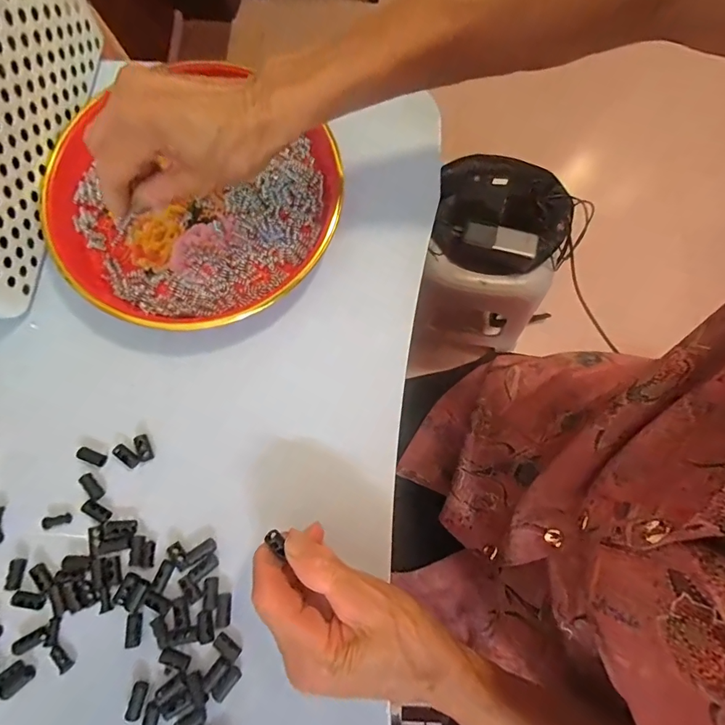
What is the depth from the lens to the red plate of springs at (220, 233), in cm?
32.2
